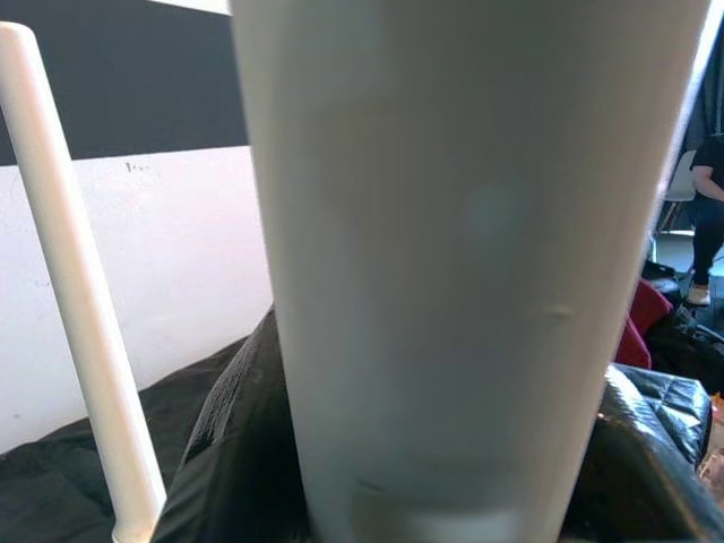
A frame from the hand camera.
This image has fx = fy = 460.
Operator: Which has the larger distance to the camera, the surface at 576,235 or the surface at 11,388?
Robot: the surface at 11,388
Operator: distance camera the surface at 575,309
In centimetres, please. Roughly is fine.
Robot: ~5 centimetres
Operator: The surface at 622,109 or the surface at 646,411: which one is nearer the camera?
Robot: the surface at 622,109
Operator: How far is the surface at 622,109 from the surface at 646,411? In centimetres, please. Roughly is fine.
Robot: ~4 centimetres
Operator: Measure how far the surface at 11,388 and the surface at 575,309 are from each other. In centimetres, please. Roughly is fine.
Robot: ~65 centimetres
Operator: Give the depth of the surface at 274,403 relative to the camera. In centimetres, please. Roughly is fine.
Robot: ~6 centimetres
